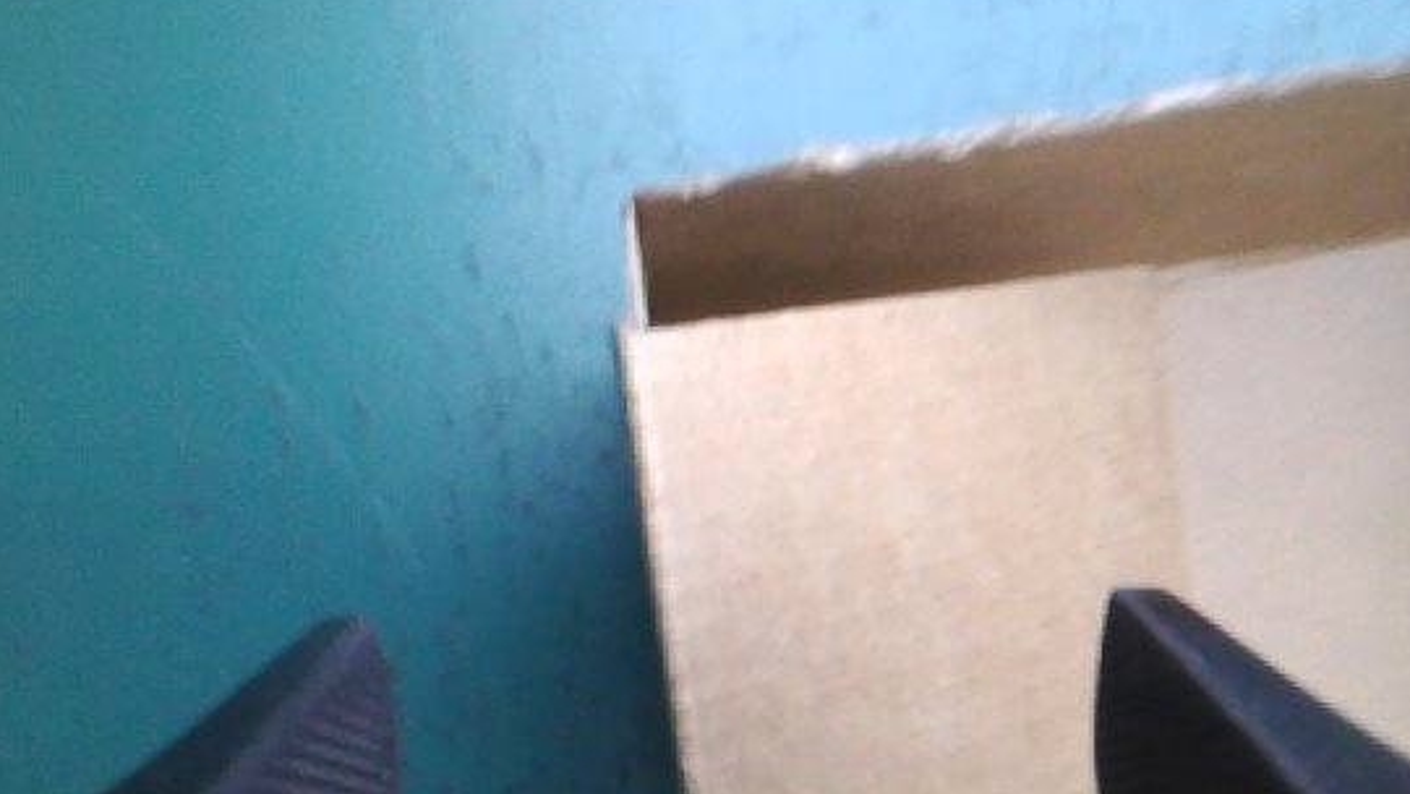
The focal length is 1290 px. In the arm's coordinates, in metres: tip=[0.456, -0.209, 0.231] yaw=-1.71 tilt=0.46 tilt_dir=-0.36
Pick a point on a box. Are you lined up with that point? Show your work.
Box: pixel (1231, 346)
Spot straight below the gripper: (710, 643)
Error right in the image ≈ 0.123 m
Error up in the image ≈ 0.044 m
Image right, in the arm's axes = (cos(yaw), sin(yaw)) = (cos(-1.71), sin(-1.71)) = (-0.139, -0.990)
Image up, in the arm's axes = (-sin(yaw), cos(yaw)) = (0.990, -0.139)
Move = error right * image right + error up * image up = 0.123 * (-0.139, -0.990) + 0.044 * (0.990, -0.139) = (0.026, -0.128) m
New position = tip + move = (0.456, -0.209) + (0.026, -0.128) = (0.482, -0.337) m
Distance to move = sqrt(0.026^2 + (-0.128)^2) = 0.131 m
Lined up (within 0.02 m)? 0.131 >= 0.02, so no
